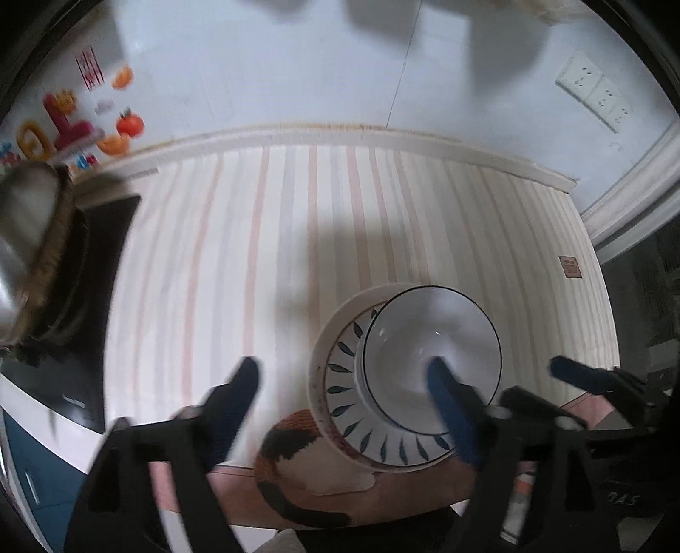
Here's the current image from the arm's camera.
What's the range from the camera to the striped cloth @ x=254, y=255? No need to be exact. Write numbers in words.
thirteen inches

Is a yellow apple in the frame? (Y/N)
N

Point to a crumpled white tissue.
can't see any crumpled white tissue

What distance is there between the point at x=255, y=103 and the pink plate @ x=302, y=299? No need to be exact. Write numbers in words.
no pink plate in view

